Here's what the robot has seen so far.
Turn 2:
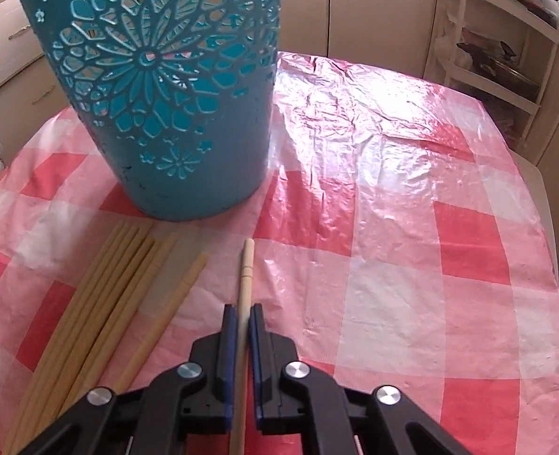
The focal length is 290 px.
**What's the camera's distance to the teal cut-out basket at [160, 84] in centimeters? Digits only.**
9.7

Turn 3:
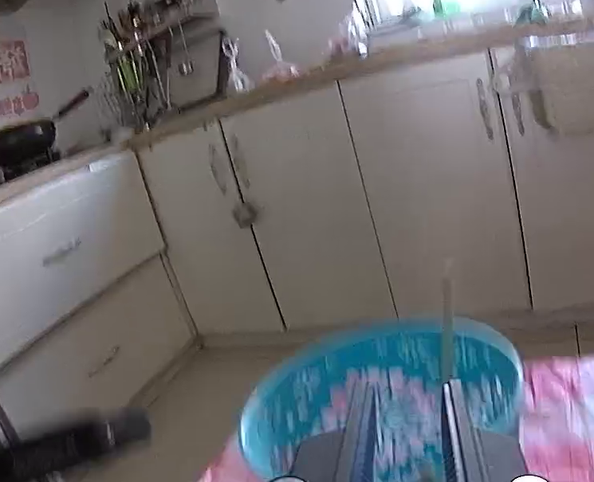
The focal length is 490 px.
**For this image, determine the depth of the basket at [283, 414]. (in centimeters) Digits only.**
26.0

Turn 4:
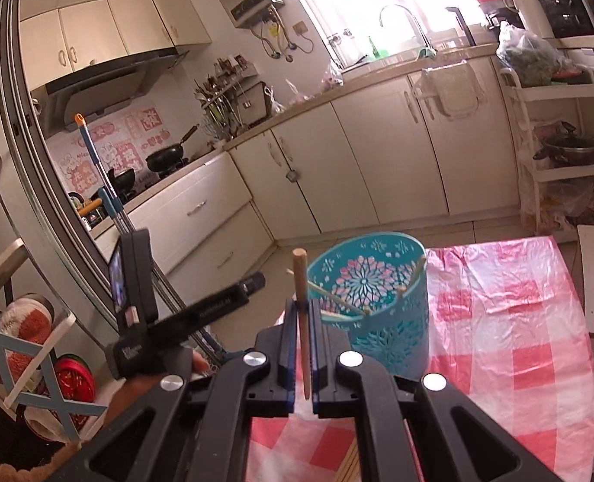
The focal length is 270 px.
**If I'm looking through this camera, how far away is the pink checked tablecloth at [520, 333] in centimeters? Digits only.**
23.5

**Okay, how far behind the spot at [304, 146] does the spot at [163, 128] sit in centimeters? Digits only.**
46.2

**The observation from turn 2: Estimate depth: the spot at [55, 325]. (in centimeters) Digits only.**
11.8

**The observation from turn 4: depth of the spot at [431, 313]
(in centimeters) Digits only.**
34.8

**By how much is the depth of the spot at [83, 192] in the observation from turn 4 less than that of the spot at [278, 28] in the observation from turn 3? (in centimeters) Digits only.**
51.6

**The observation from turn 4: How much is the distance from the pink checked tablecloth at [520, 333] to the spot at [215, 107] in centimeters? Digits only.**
215.4

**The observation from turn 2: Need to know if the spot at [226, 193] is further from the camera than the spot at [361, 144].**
No.

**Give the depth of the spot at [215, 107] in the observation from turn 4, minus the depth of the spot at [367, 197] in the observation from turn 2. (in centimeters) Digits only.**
163.3

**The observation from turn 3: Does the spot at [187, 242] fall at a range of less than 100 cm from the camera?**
No.

